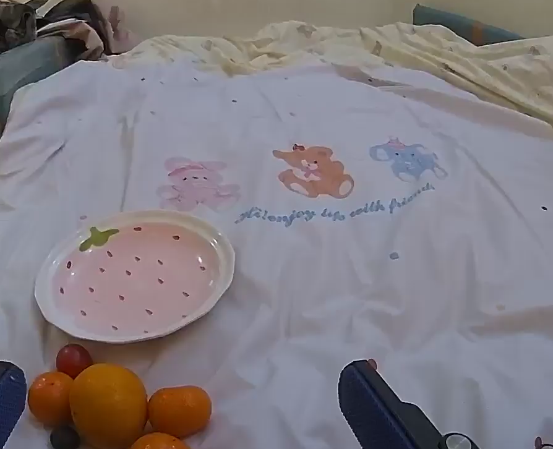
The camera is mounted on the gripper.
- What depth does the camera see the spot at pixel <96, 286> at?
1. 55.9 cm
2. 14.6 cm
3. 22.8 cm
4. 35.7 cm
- 4.
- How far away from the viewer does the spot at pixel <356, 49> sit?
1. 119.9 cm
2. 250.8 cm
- 1.
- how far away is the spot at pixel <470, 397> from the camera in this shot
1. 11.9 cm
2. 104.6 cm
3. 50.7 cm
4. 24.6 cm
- 4.
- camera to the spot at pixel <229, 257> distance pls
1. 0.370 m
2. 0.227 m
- 1.
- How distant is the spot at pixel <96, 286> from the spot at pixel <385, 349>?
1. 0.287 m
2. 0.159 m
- 1.
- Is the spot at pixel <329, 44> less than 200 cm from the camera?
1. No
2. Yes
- 2.
